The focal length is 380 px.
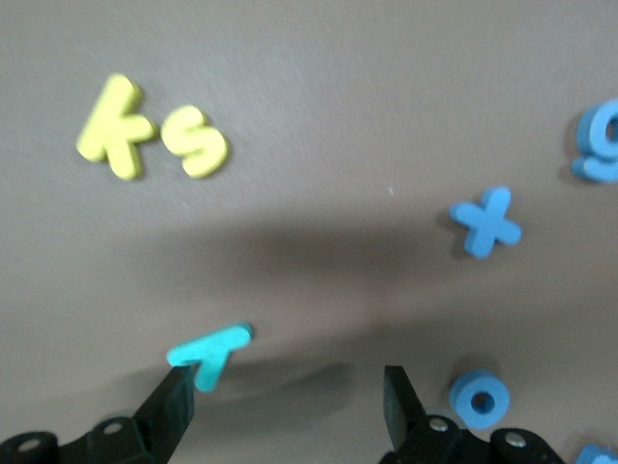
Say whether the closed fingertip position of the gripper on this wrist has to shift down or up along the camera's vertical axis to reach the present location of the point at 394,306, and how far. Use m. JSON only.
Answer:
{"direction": "up", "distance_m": 0.031}

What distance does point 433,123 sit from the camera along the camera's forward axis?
156mm

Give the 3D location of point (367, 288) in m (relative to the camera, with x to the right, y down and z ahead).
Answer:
(0.024, 0.023, 0.163)

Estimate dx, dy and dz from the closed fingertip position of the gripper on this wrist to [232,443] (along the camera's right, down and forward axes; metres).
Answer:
(-0.025, 0.030, 0.002)

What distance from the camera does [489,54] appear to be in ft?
0.507

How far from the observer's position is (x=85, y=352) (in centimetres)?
15.6

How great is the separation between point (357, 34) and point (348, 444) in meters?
0.178

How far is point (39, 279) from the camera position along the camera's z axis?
151mm

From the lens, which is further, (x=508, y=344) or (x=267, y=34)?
(x=508, y=344)

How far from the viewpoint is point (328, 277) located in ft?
0.527

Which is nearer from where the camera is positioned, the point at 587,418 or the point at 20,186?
the point at 20,186

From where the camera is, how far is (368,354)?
167mm

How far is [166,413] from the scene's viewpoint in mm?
126

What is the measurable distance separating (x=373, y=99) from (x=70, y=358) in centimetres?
16.6

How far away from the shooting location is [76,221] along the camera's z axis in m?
0.150

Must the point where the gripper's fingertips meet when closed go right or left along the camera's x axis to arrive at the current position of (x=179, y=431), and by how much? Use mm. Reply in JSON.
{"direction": "left", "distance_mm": 39}

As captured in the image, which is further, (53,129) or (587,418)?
(587,418)

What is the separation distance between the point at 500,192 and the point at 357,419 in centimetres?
11.8

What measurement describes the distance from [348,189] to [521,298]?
0.309 feet

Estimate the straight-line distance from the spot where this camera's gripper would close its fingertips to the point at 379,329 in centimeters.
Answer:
4.5

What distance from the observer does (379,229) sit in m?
0.160

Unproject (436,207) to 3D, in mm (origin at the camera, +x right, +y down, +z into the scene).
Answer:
(54, -12, 161)

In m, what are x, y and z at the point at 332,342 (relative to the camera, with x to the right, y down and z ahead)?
(0.009, 0.047, 0.164)

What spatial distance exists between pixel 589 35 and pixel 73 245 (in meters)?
0.231
